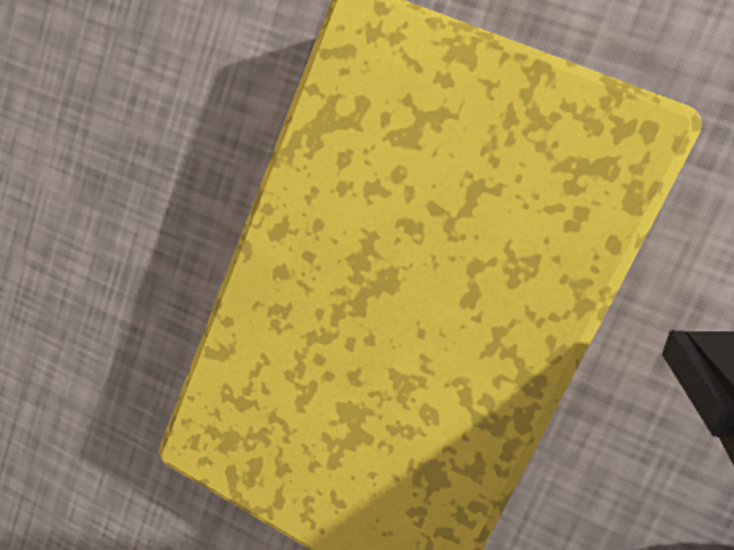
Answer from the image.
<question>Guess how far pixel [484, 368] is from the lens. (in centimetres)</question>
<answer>About 12.8 centimeters</answer>
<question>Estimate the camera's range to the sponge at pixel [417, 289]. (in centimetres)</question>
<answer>About 13.0 centimeters</answer>
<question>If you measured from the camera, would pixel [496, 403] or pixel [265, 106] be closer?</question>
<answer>Pixel [496, 403]</answer>
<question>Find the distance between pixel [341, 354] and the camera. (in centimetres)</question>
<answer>About 13.5 centimeters</answer>
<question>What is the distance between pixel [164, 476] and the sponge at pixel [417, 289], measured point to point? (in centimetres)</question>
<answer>About 9.3 centimeters</answer>
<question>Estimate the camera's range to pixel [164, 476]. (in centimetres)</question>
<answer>About 18.0 centimeters</answer>
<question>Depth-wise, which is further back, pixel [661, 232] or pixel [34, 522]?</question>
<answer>Pixel [34, 522]</answer>
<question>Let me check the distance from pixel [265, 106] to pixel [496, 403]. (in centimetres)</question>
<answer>About 8.5 centimeters</answer>
